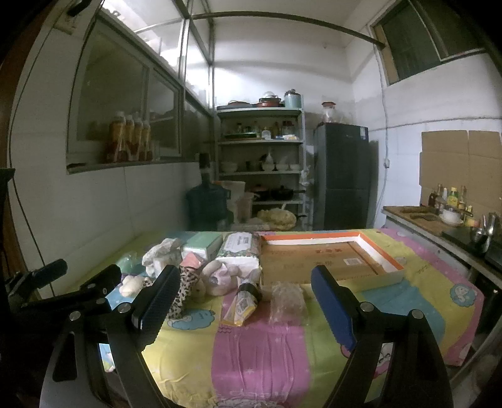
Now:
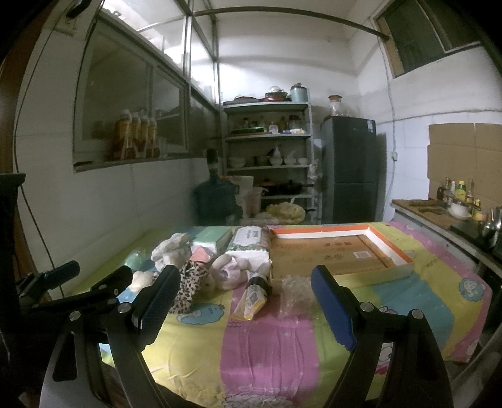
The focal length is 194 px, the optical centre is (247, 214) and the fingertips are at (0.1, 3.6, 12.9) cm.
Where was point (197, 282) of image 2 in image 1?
[188, 288]
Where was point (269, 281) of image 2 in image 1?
[259, 287]
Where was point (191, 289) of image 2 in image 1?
[181, 294]
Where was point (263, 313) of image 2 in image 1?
[253, 319]
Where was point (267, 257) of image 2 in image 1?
[257, 264]
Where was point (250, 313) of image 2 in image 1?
[240, 319]
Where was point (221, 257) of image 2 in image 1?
[211, 263]
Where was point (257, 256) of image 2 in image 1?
[247, 262]
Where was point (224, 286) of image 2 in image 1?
[215, 292]
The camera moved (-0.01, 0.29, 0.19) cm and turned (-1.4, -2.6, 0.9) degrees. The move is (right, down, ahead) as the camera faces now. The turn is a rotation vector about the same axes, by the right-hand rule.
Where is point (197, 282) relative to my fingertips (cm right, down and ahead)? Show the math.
Same point in image 1: (188, 288)
Lens distortion: small
Corrected for the turn = (188, 288) rotated by (1.4, 2.6, -0.9) degrees = (199, 283)
Shift in x = 199 - 197 = 2 px, too small to triangulate
Depth ~ 27.9 cm
Right of the camera ~ -7.6 cm
Down from the camera ~ 10.5 cm
Offset = (right, down, depth) - fingertips = (-7.6, 10.5, 27.9) - (0.1, 3.6, 12.9) = (-7.7, 6.9, 15.0) cm
Would closing now pinch that exact spot? no
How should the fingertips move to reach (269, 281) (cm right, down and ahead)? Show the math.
Same point in image 1: (259, 287)
Lens distortion: small
Corrected for the turn = (259, 287) rotated by (1.4, 2.6, -0.9) degrees = (269, 282)
Shift in y = 282 - 281 = 1 px, too small to triangulate
Depth ~ 30.1 cm
Right of the camera ~ 3.6 cm
Down from the camera ~ 10.9 cm
Offset = (right, down, depth) - fingertips = (3.6, 10.9, 30.1) - (0.1, 3.6, 12.9) = (3.5, 7.3, 17.2) cm
Would closing now pinch that exact spot? no
